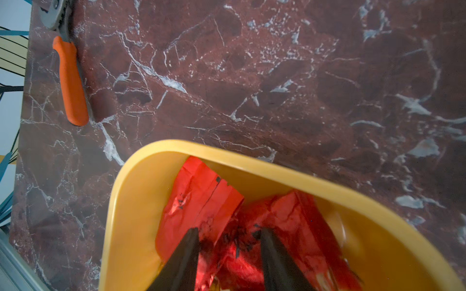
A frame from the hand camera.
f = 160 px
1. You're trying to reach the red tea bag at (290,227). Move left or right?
Right.
